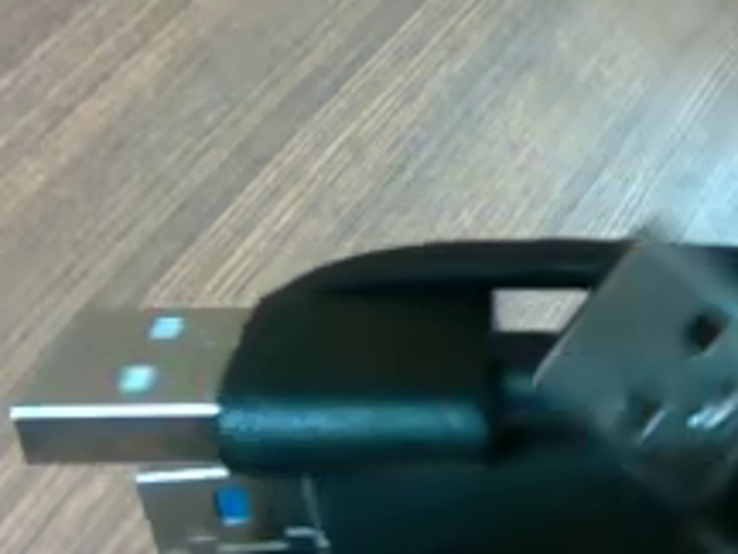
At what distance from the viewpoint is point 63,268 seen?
0.40m

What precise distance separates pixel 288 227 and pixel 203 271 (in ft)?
0.11

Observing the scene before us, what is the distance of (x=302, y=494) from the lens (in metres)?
0.11

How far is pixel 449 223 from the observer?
41.8 centimetres

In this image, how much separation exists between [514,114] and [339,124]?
0.223 ft

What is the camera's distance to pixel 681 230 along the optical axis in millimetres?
424

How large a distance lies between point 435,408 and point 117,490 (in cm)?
28.7

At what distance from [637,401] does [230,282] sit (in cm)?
31.2

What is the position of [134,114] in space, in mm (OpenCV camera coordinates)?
(-81, -59, 426)

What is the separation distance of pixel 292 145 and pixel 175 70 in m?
0.05

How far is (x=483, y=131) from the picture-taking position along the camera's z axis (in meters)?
0.43

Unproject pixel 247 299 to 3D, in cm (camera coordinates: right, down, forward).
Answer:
(-3.9, 0.7, 40.1)

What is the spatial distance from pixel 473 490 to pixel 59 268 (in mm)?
317

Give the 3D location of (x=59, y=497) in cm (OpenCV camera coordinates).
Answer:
(-9.0, 6.6, 37.1)

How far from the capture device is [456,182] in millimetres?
425

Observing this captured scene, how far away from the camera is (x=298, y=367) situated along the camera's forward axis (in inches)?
4.29

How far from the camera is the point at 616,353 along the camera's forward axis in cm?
10.1

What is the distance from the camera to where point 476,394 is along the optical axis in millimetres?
102
